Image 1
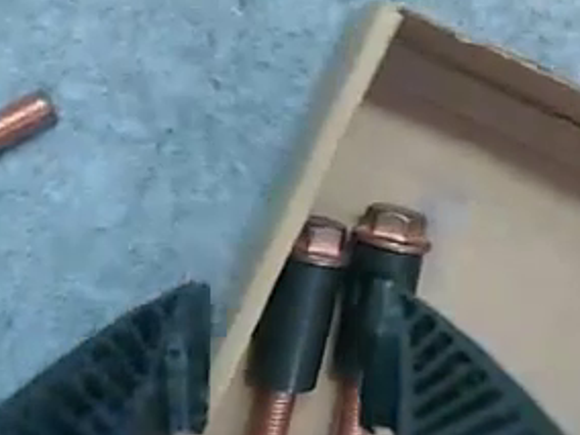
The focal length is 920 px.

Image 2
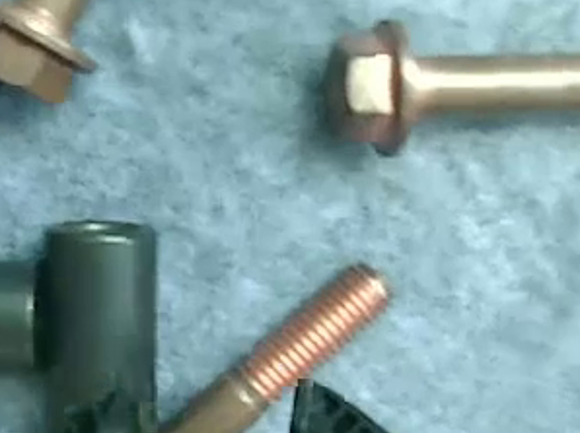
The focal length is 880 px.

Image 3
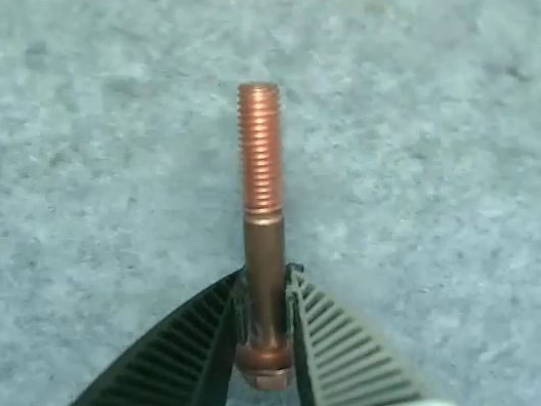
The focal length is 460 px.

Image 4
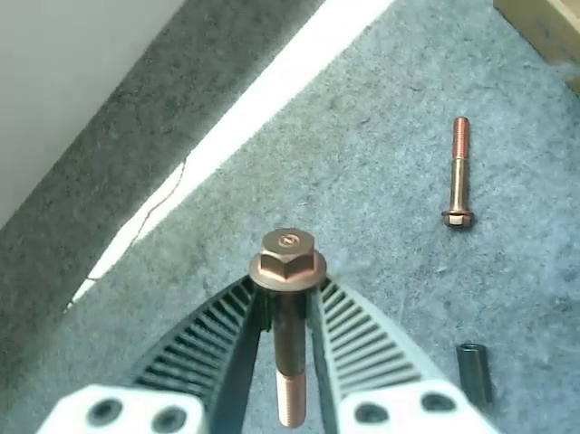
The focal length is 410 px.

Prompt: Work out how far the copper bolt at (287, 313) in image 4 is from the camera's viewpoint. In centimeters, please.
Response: Depth: 12.2 cm.

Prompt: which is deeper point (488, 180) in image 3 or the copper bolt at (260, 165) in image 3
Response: Point (488, 180) in image 3 is further away.

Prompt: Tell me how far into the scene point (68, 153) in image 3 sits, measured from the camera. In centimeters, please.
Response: It's 13.6 cm away.

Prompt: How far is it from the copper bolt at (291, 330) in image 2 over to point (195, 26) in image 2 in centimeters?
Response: ~5.2 cm

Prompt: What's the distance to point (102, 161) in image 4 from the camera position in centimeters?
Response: 39.3 cm from the camera.

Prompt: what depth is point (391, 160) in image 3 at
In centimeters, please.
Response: It's 13.5 cm away.

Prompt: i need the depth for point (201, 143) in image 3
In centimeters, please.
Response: That's 13.4 cm.

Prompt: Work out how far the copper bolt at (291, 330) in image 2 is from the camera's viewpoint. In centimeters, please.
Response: 14.5 cm or so.

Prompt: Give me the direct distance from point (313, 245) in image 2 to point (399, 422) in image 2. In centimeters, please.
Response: That's roughly 3.5 cm.

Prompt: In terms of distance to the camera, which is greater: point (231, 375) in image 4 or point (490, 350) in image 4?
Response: Point (490, 350) in image 4 is the farther one.

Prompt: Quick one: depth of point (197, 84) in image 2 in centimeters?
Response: 14.3 cm.

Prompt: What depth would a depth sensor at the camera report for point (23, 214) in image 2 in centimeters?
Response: Point (23, 214) in image 2 sits about 14.2 cm away.

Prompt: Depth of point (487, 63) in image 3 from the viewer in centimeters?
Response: It's about 12.7 cm away.

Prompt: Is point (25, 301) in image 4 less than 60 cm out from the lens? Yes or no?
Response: Yes

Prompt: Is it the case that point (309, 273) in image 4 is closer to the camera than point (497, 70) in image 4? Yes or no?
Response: Yes

